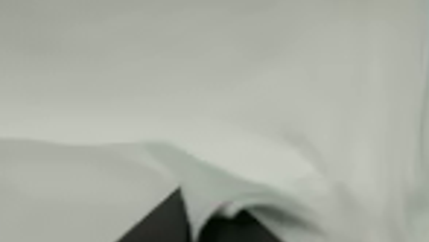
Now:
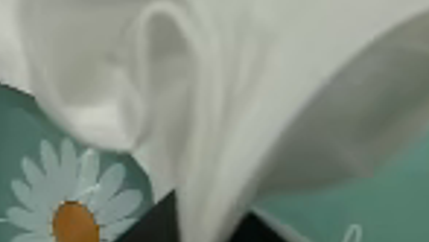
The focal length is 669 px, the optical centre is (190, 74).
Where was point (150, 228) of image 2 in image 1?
on the gripper
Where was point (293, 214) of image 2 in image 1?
out of view
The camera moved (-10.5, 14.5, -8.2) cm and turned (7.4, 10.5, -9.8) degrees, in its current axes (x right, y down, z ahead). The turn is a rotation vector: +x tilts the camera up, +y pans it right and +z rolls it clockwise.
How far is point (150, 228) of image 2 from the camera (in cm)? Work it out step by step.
In image 1: it moves with the camera, so can't triangulate
Estimated depth ≈ 15.6 cm
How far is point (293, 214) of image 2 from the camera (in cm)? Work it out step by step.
In image 1: out of view, so can't triangulate
Estimated depth ≈ 35.6 cm
